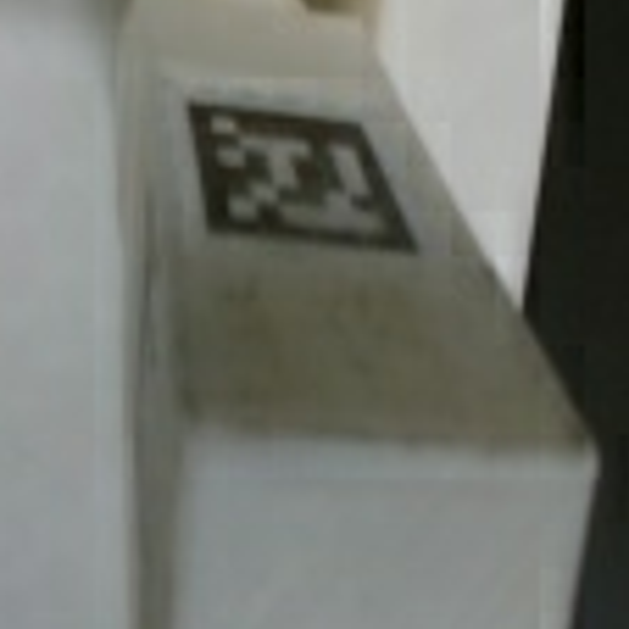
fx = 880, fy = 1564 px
Prompt: Farther one, the leg at (331, 359) or pixel (509, 125)?
Response: pixel (509, 125)

Prompt: How far off is pixel (320, 448) from whoever took this picture in m? Leave out the unit.
Response: 0.062

Prompt: Can you tell me which is farther away, pixel (47, 386) or pixel (314, 197)?
Response: pixel (47, 386)

Prompt: Where along the depth axis is pixel (303, 331), counting from the camera in m? Leave out the unit.
Response: 0.070

Prompt: What's the depth to pixel (531, 509) in m? Leave out the unit.
Response: 0.066

Prompt: How far is pixel (225, 13) from me, looking through this camera in m? Leave out the unit.
Response: 0.118

